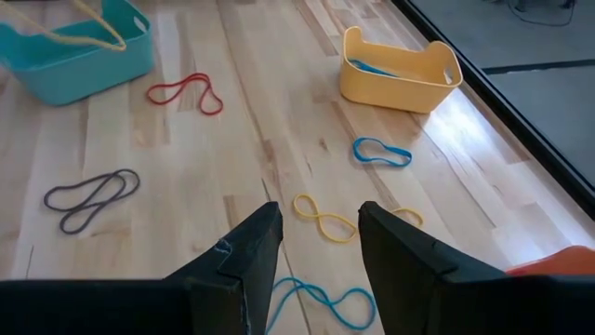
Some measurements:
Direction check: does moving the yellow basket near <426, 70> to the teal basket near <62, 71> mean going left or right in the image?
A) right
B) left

B) left

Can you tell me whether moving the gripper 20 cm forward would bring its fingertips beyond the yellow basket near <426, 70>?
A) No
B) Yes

A) No

